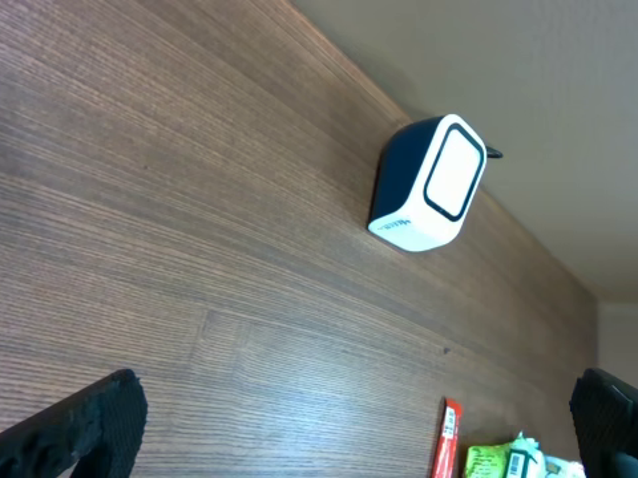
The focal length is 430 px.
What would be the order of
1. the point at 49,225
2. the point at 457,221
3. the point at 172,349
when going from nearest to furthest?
the point at 49,225, the point at 172,349, the point at 457,221

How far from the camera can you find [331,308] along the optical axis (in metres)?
0.391

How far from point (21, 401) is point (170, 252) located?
0.369 feet

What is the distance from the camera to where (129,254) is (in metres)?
0.283

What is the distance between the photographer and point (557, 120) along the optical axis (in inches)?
17.81

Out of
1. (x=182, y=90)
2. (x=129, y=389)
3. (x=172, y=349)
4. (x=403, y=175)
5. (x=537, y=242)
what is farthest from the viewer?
(x=537, y=242)

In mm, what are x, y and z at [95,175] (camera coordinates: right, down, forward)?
(-135, -38, 276)

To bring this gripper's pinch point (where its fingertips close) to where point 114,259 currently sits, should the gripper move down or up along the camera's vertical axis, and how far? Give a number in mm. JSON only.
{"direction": "up", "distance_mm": 21}

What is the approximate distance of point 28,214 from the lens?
0.825ft

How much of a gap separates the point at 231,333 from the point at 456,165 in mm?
259

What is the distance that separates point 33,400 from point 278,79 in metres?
0.289

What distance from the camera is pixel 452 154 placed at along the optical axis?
40.4 cm

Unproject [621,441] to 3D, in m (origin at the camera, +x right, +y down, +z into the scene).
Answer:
(0.055, 0.037, 0.073)

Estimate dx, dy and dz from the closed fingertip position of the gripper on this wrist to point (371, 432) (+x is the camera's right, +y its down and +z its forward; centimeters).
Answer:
(4.2, 15.0, 31.1)

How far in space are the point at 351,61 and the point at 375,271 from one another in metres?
0.219

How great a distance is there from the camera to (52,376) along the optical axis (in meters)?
0.249

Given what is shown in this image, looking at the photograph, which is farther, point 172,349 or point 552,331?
point 552,331

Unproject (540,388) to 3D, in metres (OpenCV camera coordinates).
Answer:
(0.365, 0.247, 0.675)

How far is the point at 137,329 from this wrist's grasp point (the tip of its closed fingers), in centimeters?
22.4

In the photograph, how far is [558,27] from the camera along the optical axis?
349 millimetres

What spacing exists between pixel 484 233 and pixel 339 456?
1.221 feet

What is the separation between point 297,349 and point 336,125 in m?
0.215

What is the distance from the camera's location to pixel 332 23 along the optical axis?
0.415m

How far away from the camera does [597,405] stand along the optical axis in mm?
81

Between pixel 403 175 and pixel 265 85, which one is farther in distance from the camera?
pixel 403 175

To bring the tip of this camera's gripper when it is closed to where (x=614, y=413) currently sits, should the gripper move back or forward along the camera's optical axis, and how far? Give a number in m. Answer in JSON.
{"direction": "back", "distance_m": 0.020}

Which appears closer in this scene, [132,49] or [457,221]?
[132,49]
